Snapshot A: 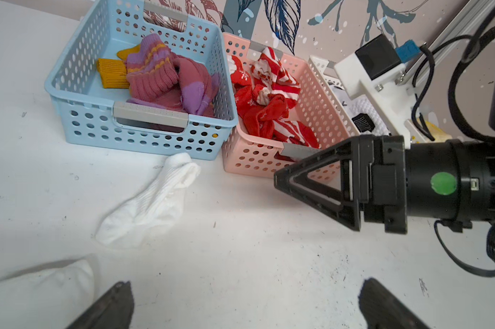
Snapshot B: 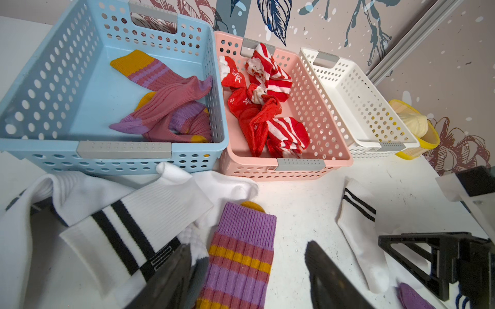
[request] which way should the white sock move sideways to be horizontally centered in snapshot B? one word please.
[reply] Left.
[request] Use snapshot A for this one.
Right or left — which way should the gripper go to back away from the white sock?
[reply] Right.
